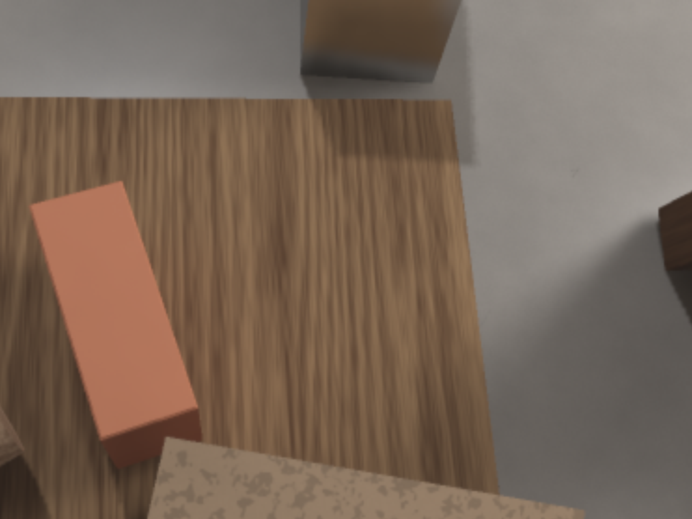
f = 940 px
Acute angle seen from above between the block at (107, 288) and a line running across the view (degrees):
69 degrees
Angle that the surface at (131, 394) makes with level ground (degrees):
0 degrees
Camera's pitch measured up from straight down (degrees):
24 degrees
